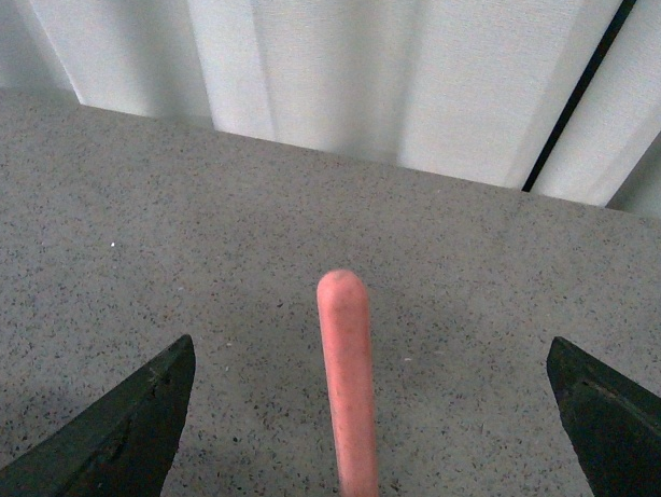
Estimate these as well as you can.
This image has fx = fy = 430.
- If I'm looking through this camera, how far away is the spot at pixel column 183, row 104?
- About 0.45m.
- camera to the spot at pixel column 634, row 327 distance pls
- About 0.29m.
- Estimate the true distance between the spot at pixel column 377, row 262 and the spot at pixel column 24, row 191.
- About 0.31m.
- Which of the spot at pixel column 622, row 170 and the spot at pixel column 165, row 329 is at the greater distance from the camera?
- The spot at pixel column 622, row 170.
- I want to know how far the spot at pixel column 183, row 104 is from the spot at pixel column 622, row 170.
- About 0.42m.
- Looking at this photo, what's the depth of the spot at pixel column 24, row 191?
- About 0.36m.
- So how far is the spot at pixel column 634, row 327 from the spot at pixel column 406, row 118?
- About 0.23m.
